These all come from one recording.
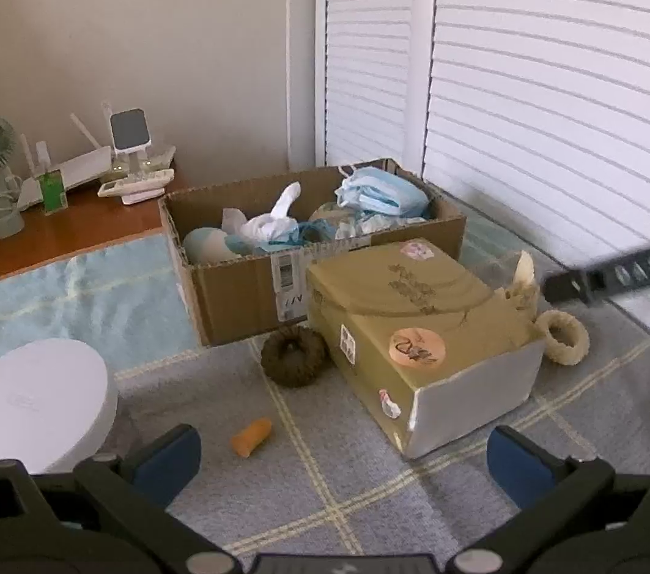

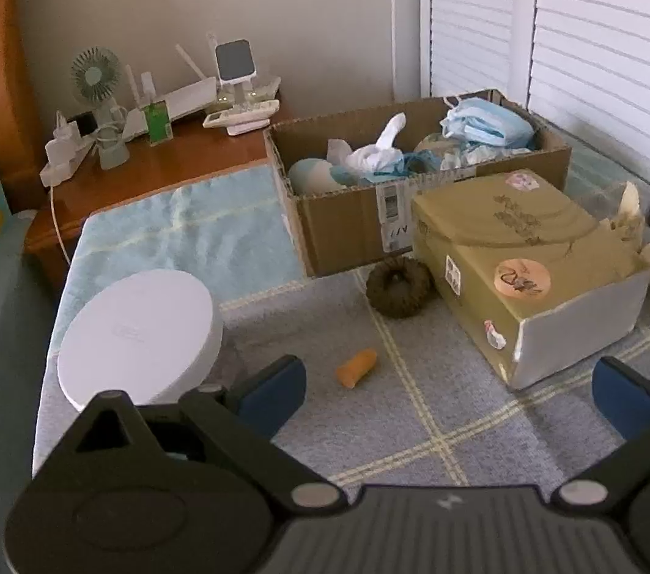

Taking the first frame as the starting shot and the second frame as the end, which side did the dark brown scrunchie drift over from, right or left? left
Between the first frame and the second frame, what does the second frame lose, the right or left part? right
